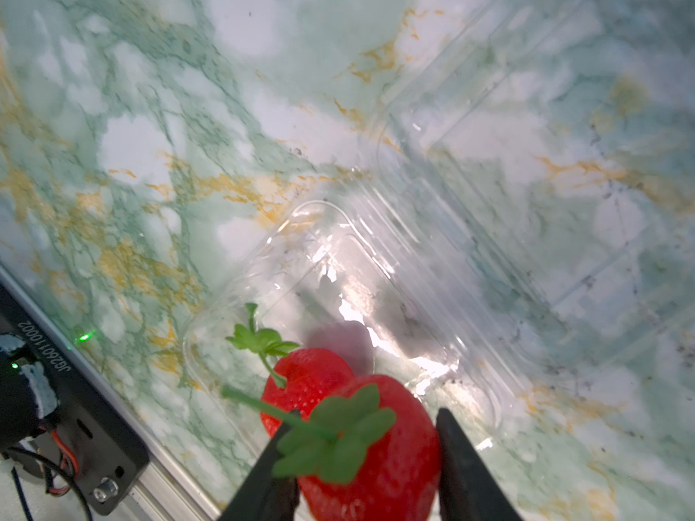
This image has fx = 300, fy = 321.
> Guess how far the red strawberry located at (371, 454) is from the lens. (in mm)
About 67 mm.
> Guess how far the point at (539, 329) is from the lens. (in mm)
About 113 mm.
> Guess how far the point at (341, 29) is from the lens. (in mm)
About 115 mm.
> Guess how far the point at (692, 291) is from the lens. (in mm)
About 97 mm.
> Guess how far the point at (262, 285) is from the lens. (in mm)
About 147 mm.
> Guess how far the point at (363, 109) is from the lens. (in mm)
About 118 mm.
